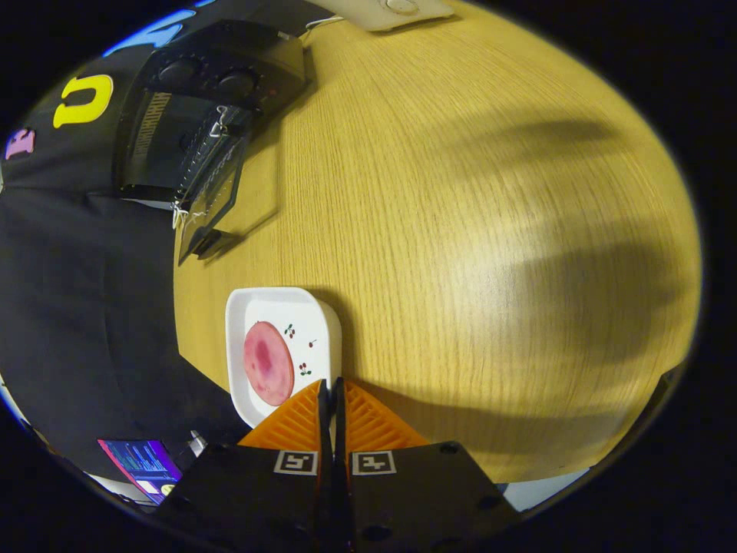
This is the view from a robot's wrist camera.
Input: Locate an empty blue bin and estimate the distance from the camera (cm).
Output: I don't see an empty blue bin.
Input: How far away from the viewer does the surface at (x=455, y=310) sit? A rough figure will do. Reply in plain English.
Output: The surface at (x=455, y=310) sits 11 centimeters from the camera.
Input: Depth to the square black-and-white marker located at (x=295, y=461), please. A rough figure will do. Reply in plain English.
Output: Seen from the camera, the square black-and-white marker located at (x=295, y=461) lies at a depth of 6 centimeters.
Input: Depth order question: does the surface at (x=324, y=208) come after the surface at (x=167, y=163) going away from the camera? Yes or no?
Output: no
